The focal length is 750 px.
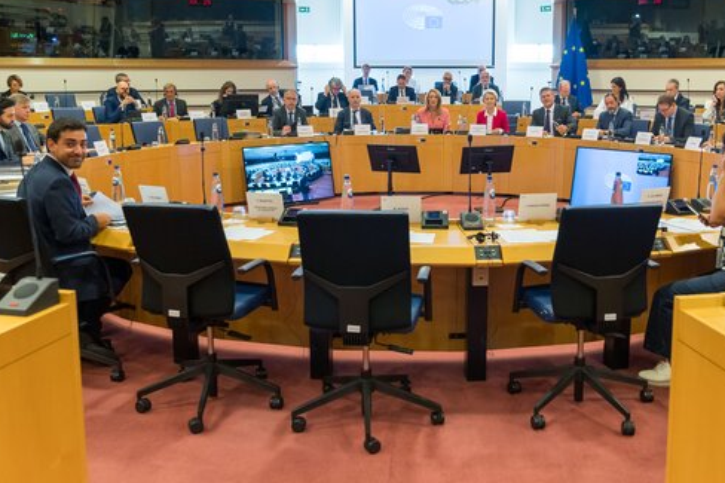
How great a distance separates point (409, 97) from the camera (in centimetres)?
1281

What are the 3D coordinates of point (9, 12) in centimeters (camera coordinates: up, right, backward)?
(385, -589, -1275)

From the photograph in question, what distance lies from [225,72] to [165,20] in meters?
1.37

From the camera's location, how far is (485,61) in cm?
1539

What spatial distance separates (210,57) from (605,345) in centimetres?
1118

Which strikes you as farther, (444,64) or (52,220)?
(444,64)

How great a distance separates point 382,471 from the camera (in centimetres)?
320

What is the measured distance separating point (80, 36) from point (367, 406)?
38.9 ft

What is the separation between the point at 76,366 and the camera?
8.61 ft

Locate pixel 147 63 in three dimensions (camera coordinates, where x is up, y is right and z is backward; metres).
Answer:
(3.20, -3.82, -13.49)

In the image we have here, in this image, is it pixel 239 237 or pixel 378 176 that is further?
pixel 378 176

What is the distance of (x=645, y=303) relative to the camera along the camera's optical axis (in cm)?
354

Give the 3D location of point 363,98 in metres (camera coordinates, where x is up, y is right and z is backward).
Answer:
(2.53, 0.02, -13.13)

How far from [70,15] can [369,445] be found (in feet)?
39.8

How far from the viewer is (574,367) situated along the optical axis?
3.77 meters

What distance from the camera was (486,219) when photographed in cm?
453

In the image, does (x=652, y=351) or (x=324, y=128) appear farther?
(x=324, y=128)

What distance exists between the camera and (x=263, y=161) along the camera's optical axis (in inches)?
243

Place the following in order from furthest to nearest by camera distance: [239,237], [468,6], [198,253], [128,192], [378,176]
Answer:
[468,6], [378,176], [128,192], [239,237], [198,253]

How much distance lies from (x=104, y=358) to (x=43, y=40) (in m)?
10.4

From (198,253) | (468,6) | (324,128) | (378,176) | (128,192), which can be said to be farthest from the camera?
(468,6)

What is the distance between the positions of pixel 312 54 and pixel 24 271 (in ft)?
40.0

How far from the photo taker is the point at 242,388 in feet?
13.5
